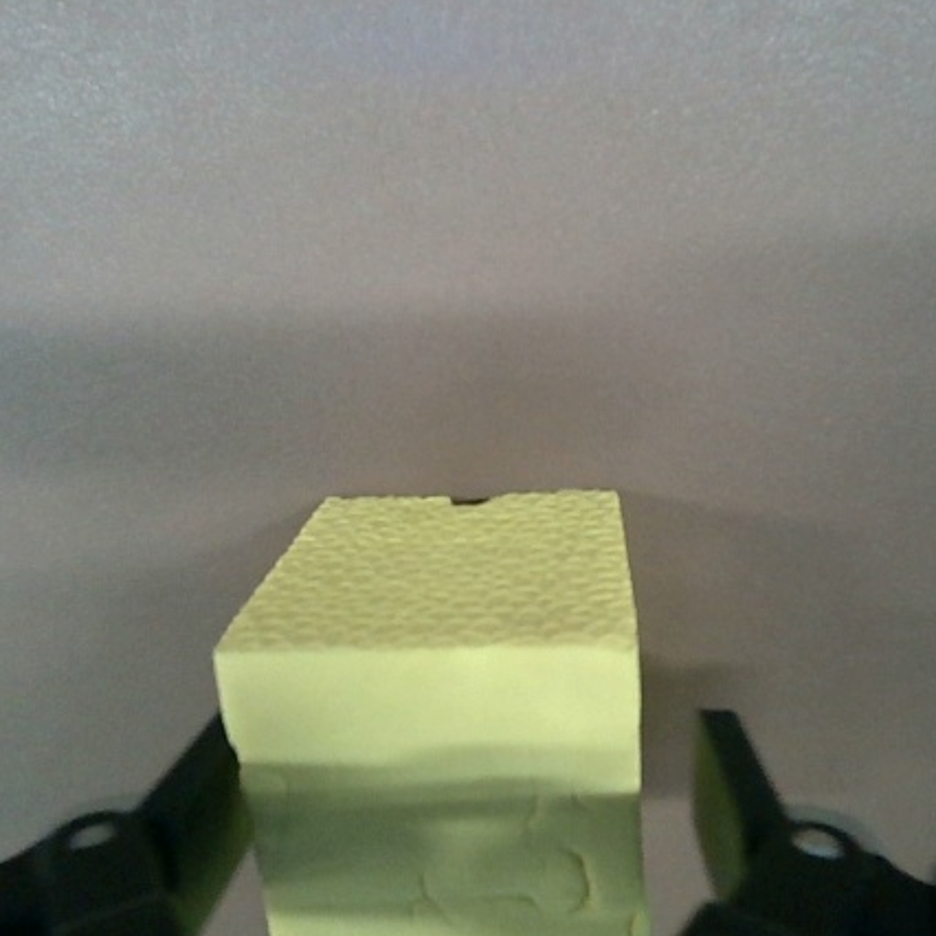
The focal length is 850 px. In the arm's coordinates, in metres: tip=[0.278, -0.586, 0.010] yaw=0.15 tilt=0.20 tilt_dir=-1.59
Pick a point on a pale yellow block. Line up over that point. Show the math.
Pale yellow block: pixel (436, 708)
Spot straight below the gripper: (480, 764)
Offset right in the picture ≈ 0.000 m
Offset up in the picture ≈ 0.038 m
Picture right, in the arm's axes = (cos(yaw), sin(yaw)) = (cos(0.15), sin(0.15)) = (0.989, 0.149)
Picture up, in the arm's axes = (-sin(yaw), cos(yaw)) = (-0.149, 0.989)
Move = offset right · picture right + offset up · picture up = 0.000 · (0.989, 0.149) + 0.038 · (-0.149, 0.989) = (-0.006, 0.038) m
Goal = tip + move = (0.278, -0.586) + (-0.006, 0.038) = (0.272, -0.548) m
Length of the move = √((-0.006)² + 0.038²) = 0.038 m
Lined up before the move (within 0.02 m)? 0.038 ≥ 0.02, so no
